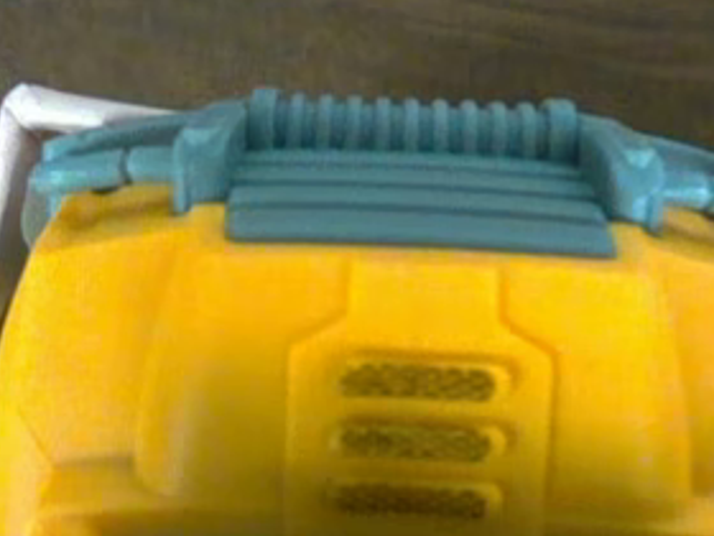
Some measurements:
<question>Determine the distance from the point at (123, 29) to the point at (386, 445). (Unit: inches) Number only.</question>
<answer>5.4</answer>
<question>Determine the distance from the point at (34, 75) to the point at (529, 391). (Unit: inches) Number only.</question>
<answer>5.7</answer>
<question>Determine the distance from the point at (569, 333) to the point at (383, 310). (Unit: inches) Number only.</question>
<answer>0.6</answer>
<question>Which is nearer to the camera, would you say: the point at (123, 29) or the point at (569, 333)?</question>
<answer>point at (569, 333)</answer>
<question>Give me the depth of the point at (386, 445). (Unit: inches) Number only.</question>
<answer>2.6</answer>
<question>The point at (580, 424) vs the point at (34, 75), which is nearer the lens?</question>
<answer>point at (580, 424)</answer>
